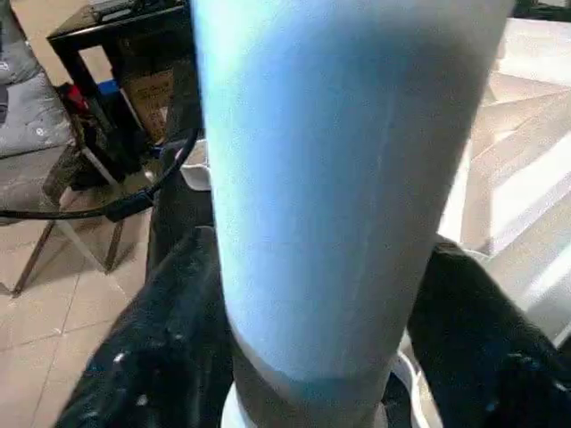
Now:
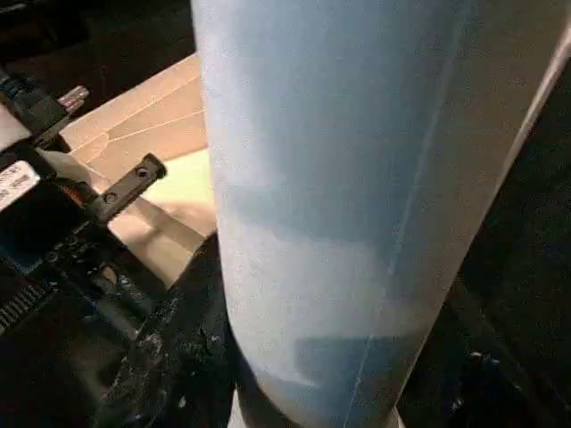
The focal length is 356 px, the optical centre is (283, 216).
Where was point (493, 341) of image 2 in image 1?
on the gripper
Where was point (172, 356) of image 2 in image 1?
on the gripper
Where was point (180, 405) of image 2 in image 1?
on the gripper
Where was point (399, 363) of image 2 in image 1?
on the gripper
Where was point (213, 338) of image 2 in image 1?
on the gripper
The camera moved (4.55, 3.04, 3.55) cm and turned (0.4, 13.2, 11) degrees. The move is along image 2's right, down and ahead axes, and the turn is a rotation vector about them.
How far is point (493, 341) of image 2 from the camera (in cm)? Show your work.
In image 1: it moves with the camera, so can't triangulate
Estimated depth ≈ 6.5 cm
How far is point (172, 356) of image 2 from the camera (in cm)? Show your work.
In image 1: it moves with the camera, so can't triangulate
Estimated depth ≈ 6.2 cm
